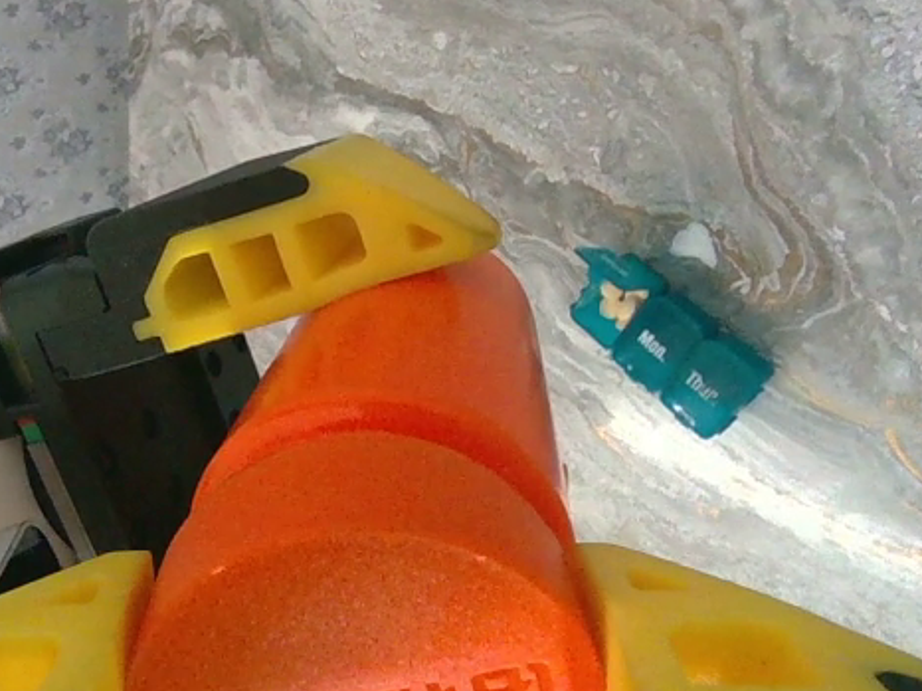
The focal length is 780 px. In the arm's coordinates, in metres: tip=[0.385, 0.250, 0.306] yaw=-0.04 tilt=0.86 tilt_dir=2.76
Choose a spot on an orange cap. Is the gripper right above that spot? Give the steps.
Orange cap: pixel (367, 604)
Where the gripper would land: (357, 590)
Error right in the picture ≈ 0.015 m
Error up in the picture ≈ 0.011 m
Picture right, in the arm's axes = (cos(yaw), sin(yaw)) = (cos(-0.04), sin(-0.04)) = (0.999, -0.040)
Picture up, in the arm's axes = (-sin(yaw), cos(yaw)) = (0.040, 0.999)
Move = error right × picture right + error up × picture up = 0.015 × (0.999, -0.040) + 0.011 × (0.040, 0.999) = (0.015, 0.010) m
Goal = tip + move = (0.385, 0.250) + (0.015, 0.010) = (0.400, 0.260) m
Length of the move = √(0.015² + 0.010²) = 0.018 m
Lined up (within 0.02 m)? 0.018 < 0.02, so yes
